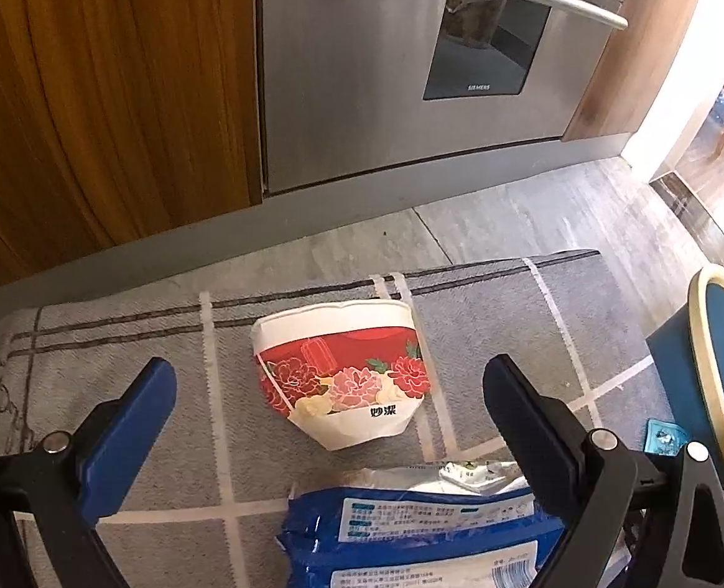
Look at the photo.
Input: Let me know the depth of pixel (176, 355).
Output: Roughly 212 millimetres.
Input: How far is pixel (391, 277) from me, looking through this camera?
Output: About 265 millimetres from the camera.
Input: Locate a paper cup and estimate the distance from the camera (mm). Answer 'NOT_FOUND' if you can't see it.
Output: (341, 372), 199 millimetres
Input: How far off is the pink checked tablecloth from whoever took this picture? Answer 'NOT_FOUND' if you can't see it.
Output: NOT_FOUND
